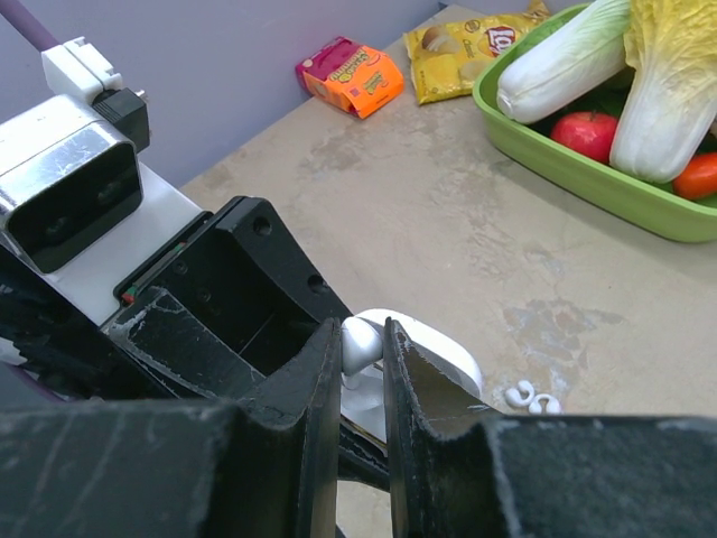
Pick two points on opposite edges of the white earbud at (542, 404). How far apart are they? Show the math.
Physical size ≈ 2.6 cm
Opposite edges: (530, 404), (559, 404)
Apparent size = 559 − 530 = 29 px
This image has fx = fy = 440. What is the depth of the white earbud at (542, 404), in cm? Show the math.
Distance from the camera = focal length × physical size / apparent size = 440 × 2.6 / 29 = 39.4 cm
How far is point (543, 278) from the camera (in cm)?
48.2
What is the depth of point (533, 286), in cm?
48.0
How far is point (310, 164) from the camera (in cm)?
65.3
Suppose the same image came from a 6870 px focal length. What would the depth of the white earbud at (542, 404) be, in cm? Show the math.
Distance from the camera = focal length × physical size / apparent size = 6870 × 2.6 / 29 = 615.9 cm
